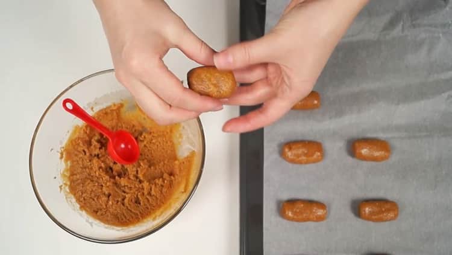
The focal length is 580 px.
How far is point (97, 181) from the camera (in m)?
0.603
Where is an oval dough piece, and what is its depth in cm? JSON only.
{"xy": [211, 81], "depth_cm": 54.7}
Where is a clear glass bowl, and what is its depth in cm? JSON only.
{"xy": [54, 165], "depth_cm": 61.1}
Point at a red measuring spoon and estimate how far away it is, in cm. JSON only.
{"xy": [116, 138], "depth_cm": 60.2}
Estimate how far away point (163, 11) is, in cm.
51.4
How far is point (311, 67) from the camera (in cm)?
55.0
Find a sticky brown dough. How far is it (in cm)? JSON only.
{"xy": [125, 181], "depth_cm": 60.2}
